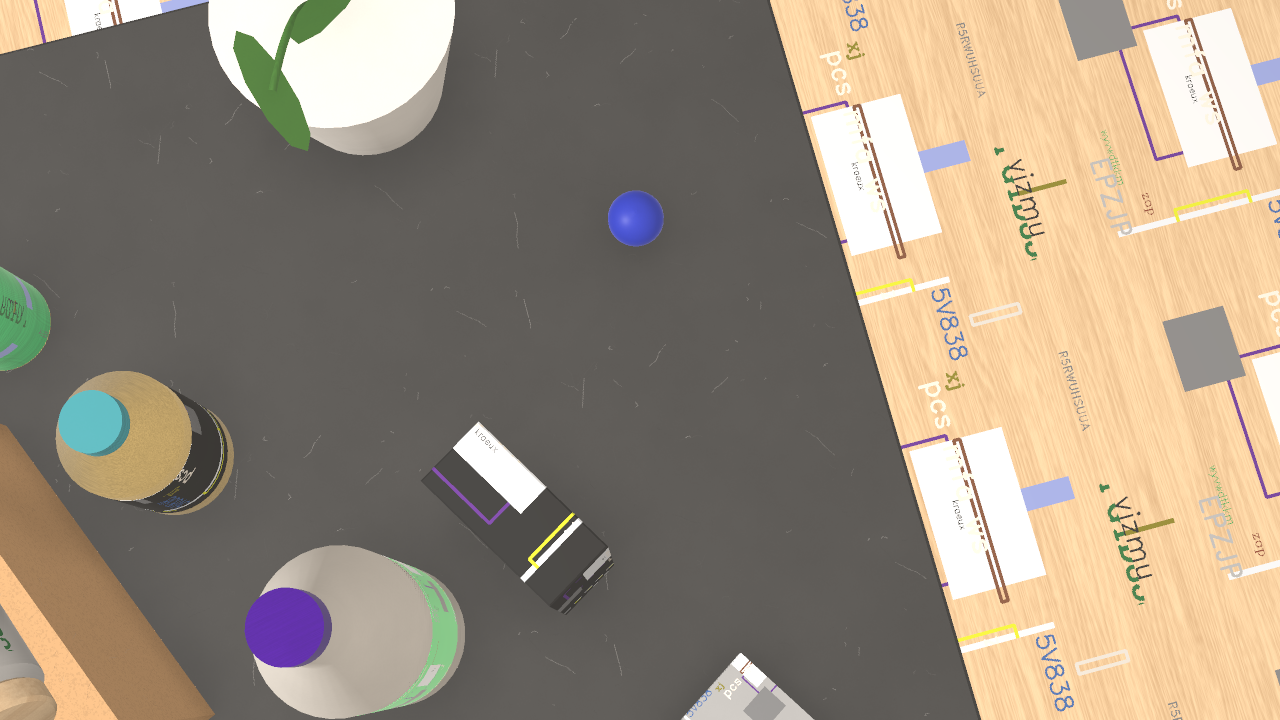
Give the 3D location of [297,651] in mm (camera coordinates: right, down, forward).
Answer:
(-129, 110, 658)

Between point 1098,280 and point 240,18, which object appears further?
point 1098,280

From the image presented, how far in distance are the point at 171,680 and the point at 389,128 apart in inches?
12.29

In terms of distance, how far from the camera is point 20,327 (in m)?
0.939

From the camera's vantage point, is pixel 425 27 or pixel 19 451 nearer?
pixel 425 27

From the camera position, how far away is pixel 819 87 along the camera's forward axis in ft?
6.380

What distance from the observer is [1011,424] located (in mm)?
1882

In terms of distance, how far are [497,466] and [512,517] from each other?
0.024 meters

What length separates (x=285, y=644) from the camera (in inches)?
25.93

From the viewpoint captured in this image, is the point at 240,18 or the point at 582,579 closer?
the point at 582,579

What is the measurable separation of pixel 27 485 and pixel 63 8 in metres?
1.178

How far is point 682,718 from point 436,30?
0.388m

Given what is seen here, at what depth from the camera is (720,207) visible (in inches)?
39.21

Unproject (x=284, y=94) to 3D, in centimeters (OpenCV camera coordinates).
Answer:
(-16.3, -12.2, 80.3)

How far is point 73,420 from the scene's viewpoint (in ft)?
2.693

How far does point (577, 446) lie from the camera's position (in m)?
0.974

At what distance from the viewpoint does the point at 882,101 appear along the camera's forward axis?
1.942 metres
